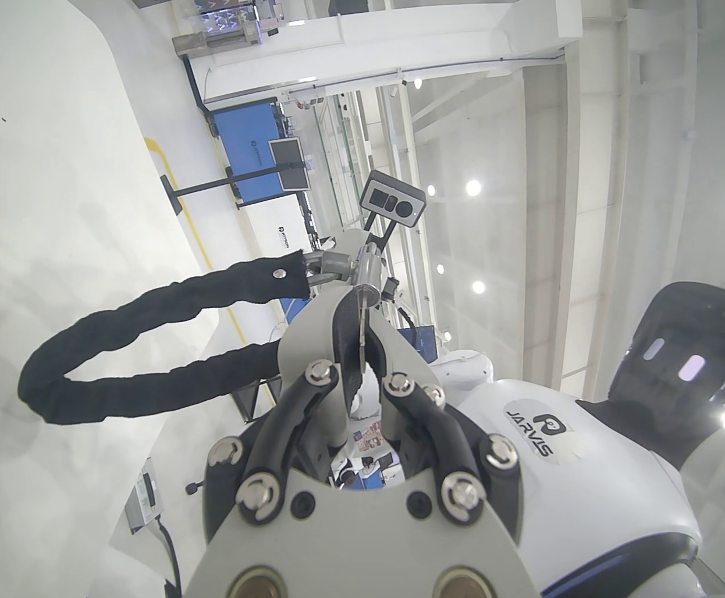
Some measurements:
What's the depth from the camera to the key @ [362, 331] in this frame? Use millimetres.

120

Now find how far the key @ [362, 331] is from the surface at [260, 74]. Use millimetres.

4676

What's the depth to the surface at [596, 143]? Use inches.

122

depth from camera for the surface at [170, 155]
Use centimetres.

262

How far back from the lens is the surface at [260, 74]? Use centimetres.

353

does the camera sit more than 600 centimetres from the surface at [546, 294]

No.

